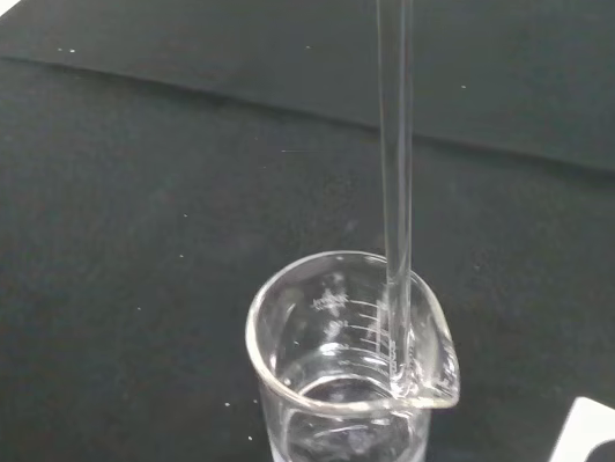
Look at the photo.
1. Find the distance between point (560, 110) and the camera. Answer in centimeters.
Looks like 46 cm.
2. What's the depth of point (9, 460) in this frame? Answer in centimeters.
32 cm or so.
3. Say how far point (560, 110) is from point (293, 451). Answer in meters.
My estimate is 0.31 m.
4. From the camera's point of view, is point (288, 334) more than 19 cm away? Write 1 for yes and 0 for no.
1
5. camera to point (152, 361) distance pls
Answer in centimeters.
Point (152, 361) sits about 35 cm away.
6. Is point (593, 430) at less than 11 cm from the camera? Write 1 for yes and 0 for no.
0
